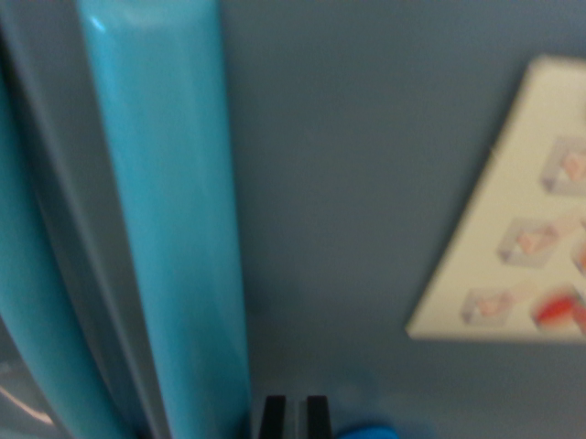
[request] Depth to the glossy turquoise handle @ (174, 219), please. (Use "can't see it" if it's out of view.)
[reply] 11.2 cm
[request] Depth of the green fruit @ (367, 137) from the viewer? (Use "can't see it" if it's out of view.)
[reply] can't see it
